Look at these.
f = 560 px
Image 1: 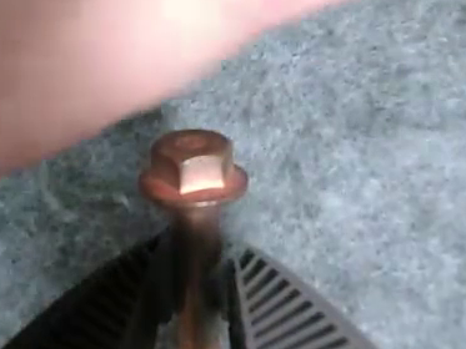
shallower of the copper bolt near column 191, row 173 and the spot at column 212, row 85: copper bolt near column 191, row 173
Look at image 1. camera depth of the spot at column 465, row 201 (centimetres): 13
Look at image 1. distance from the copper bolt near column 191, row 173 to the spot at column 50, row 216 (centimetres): 5
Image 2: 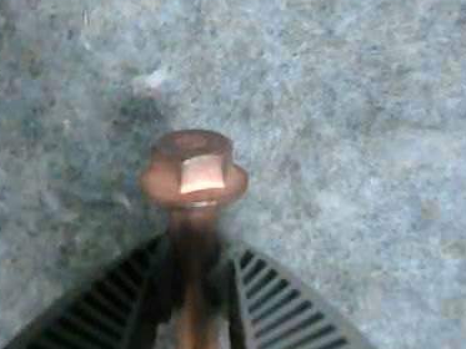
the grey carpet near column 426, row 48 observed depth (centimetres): 13
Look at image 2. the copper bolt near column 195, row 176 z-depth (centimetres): 10
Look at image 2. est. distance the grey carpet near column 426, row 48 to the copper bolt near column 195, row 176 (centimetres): 6
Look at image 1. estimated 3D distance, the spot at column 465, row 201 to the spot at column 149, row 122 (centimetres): 7
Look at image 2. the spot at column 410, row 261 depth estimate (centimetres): 13
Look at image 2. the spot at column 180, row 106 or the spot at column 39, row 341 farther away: spot at column 180, row 106
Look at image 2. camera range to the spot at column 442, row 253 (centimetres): 12
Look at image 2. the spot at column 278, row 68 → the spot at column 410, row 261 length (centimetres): 5
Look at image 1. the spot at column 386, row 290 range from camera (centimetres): 13
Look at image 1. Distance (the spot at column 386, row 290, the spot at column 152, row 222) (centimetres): 5
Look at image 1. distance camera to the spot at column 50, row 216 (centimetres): 14
